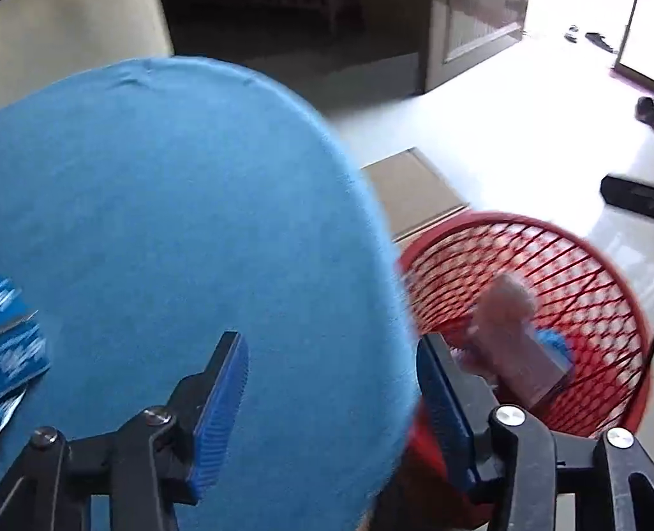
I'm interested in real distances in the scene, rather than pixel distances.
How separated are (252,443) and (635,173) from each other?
1557 millimetres

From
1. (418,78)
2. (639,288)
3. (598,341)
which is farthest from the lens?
(418,78)

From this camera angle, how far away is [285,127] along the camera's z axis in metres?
0.34

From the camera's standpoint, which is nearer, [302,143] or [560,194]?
[302,143]

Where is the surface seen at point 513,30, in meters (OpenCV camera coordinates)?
(0.965, -1.195, 1.583)

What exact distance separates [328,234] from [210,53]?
195.2 cm

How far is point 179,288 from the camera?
250 millimetres

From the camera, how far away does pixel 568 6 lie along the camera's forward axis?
72.74 inches

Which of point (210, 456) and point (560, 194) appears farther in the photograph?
point (560, 194)

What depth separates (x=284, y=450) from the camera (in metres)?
0.19

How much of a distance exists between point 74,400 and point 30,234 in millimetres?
186

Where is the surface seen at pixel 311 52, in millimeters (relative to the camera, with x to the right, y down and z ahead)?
(-77, -1007, 1658)

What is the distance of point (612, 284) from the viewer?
28.6 centimetres

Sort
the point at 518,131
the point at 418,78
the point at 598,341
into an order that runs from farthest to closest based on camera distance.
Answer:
the point at 418,78
the point at 518,131
the point at 598,341

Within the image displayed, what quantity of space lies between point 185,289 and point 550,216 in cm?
109.5

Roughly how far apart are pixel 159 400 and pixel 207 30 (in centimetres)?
238.4

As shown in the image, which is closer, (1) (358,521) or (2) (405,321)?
(1) (358,521)

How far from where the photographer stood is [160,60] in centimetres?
46.8

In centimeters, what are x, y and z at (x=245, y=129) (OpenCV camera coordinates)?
(-7.6, -12.6, 34.3)

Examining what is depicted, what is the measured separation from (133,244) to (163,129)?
150 mm

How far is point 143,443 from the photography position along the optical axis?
6.7 centimetres

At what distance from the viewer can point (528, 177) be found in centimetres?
111.6

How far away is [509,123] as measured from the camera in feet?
4.19
